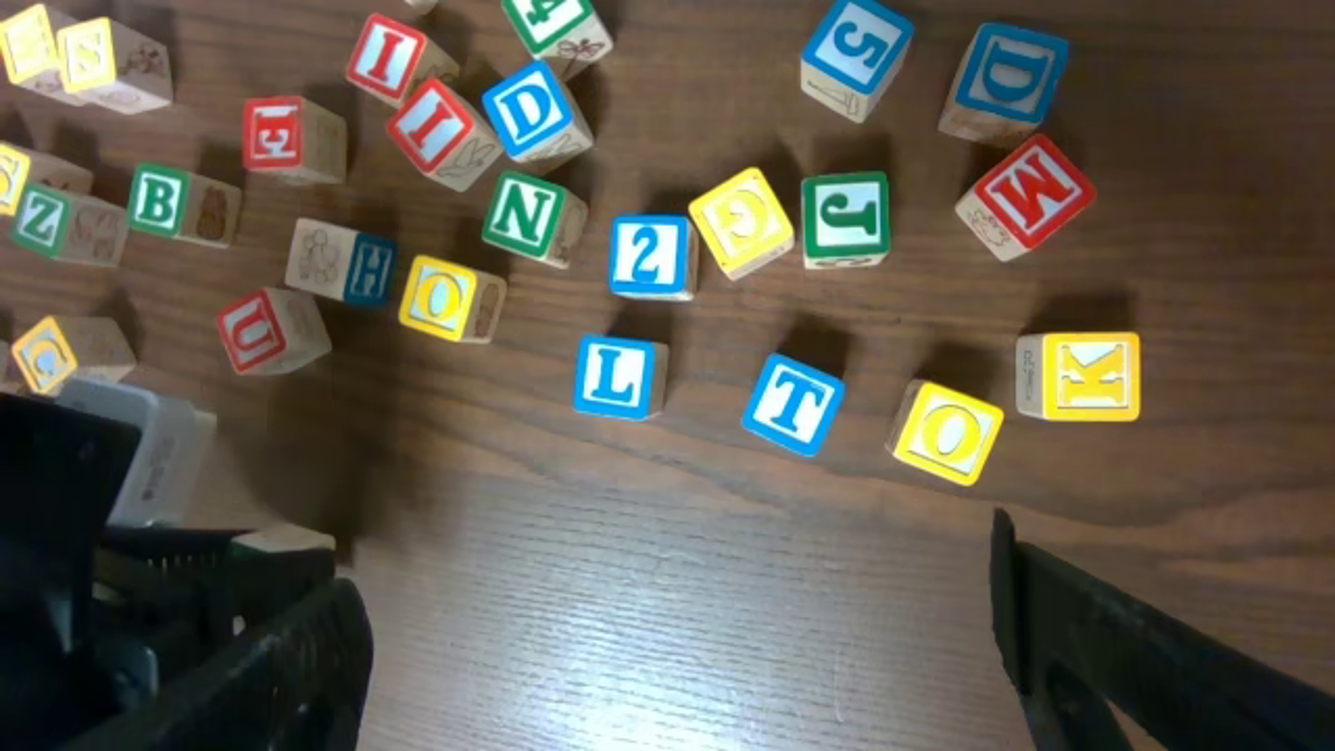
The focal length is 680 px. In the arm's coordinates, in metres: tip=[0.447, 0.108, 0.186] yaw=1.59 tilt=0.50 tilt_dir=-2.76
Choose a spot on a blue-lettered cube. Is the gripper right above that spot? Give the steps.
Blue-lettered cube: at (799, 393)
Where the gripper would land: (752, 472)
Offset right in the picture ~ 0.020 m
Offset up in the picture ~ 0.033 m
Picture right, in the arm's axes = (cos(yaw), sin(yaw)) = (cos(1.59), sin(1.59)) = (-0.019, 1.000)
Picture up, in the arm's axes = (-sin(yaw), cos(yaw)) = (-1.000, -0.019)
Move = offset right * picture right + offset up * picture up = 0.020 * (-0.019, 1.000) + 0.033 * (-1.000, -0.019) = (-0.033, 0.019) m
New position = tip + move = (0.447, 0.108) + (-0.033, 0.019) = (0.414, 0.127) m
Length of the move = sqrt((-0.033)**2 + 0.019**2) = 0.038 m
Lined up (within 0.02 m)? 0.038 >= 0.02, so no
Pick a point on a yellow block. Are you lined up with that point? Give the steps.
Yellow block: at (952, 426)
Where the gripper would land: (752, 472)
Offset right in the picture ~ 0.072 m
Offset up in the picture ~ 0.021 m
Picture right, in the arm's axes = (cos(yaw), sin(yaw)) = (cos(1.59), sin(1.59)) = (-0.019, 1.000)
Picture up, in the arm's axes = (-sin(yaw), cos(yaw)) = (-1.000, -0.019)
Move = offset right * picture right + offset up * picture up = 0.072 * (-0.019, 1.000) + 0.021 * (-1.000, -0.019) = (-0.022, 0.072) m
New position = tip + move = (0.447, 0.108) + (-0.022, 0.072) = (0.425, 0.180) m
Length of the move = sqrt((-0.022)**2 + 0.072**2) = 0.075 m
Lined up (within 0.02 m)? 0.075 >= 0.02, so no
